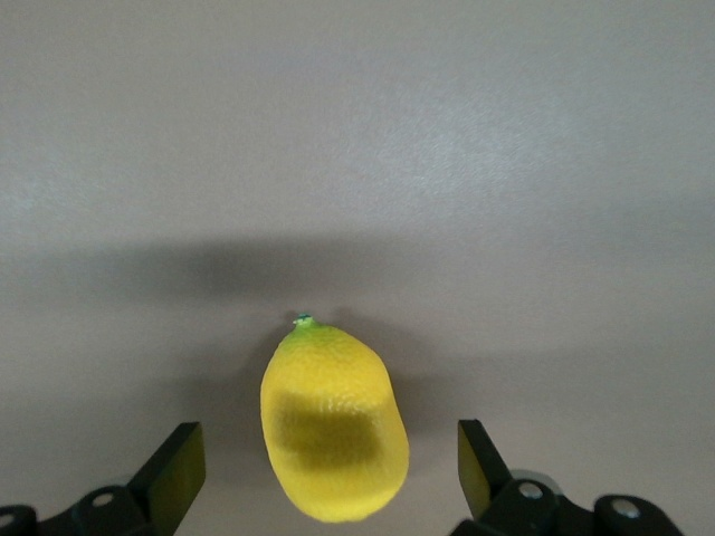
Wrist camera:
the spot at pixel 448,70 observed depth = 201 millimeters.
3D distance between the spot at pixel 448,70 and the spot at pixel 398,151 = 44 millimeters.
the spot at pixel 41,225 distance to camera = 211 millimeters.
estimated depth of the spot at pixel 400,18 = 198 millimeters.
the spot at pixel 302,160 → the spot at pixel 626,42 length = 161 millimeters.
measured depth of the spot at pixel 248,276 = 215 millimeters.
